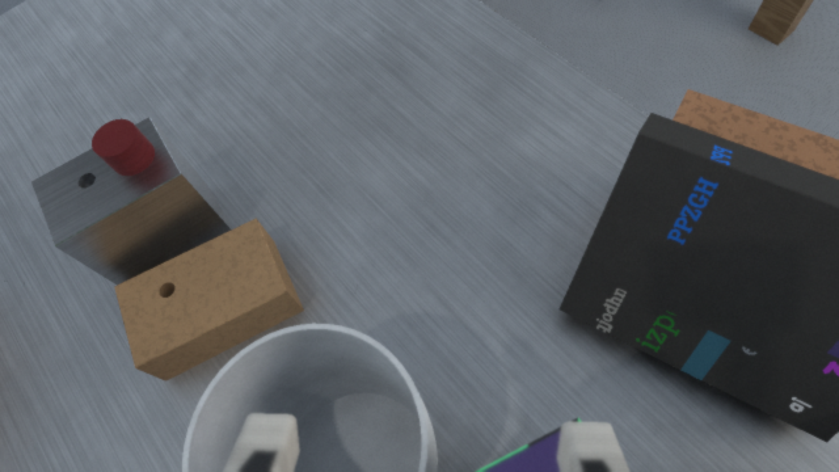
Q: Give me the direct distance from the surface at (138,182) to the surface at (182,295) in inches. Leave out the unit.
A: 2.4
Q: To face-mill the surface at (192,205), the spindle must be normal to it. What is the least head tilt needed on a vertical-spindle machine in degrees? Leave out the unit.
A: 90
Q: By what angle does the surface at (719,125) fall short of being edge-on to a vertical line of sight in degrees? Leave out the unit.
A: 90
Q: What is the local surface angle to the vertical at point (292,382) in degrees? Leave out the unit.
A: 3
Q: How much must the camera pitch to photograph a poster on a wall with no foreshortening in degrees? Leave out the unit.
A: 63
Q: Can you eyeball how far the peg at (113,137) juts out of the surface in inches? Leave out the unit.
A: 0.6
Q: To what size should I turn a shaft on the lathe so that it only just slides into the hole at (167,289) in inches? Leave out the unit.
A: 0.3
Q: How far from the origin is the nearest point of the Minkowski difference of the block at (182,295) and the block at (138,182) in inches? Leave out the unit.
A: 0.3
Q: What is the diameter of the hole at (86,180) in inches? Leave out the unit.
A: 0.3
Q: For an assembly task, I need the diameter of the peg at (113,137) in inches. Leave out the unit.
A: 0.9
